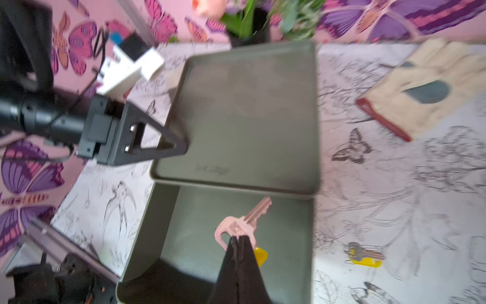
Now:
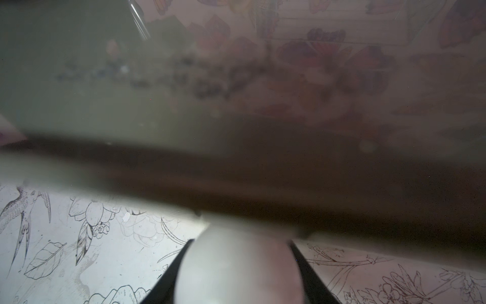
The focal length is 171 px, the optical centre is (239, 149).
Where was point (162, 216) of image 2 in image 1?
hidden
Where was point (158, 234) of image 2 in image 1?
hidden
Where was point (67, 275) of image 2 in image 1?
hidden
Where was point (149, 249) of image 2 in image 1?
hidden
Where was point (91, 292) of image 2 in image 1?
hidden
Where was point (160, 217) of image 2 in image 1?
hidden
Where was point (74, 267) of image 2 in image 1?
hidden
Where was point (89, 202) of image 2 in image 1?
hidden
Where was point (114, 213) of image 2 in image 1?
hidden
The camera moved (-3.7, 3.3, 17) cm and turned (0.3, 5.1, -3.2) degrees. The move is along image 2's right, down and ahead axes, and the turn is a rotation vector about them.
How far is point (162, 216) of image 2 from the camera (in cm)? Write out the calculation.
Match in image 1: hidden, so can't triangulate
Depth by eye ~ 22.9 cm
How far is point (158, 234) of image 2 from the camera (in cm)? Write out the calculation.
Match in image 1: hidden, so can't triangulate
Depth by eye ~ 22.1 cm
